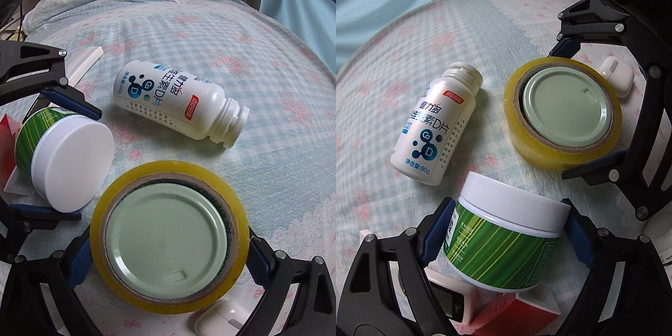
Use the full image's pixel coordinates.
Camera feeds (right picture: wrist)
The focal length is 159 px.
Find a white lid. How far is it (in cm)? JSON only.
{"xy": [513, 203], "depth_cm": 6.7}
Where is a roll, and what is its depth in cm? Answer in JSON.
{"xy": [526, 140], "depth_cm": 10.2}
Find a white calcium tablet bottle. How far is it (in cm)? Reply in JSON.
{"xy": [432, 129], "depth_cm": 10.5}
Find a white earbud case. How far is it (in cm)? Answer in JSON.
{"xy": [619, 75], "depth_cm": 13.0}
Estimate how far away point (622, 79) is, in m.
0.13
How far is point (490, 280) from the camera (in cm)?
6.2
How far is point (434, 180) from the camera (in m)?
0.11
